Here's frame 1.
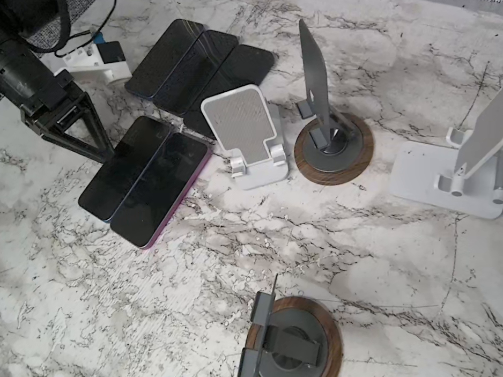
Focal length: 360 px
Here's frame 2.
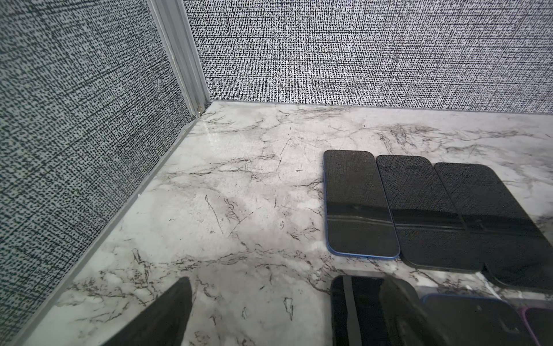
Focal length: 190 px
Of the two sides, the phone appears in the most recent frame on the right.
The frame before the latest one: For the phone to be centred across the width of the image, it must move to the right.
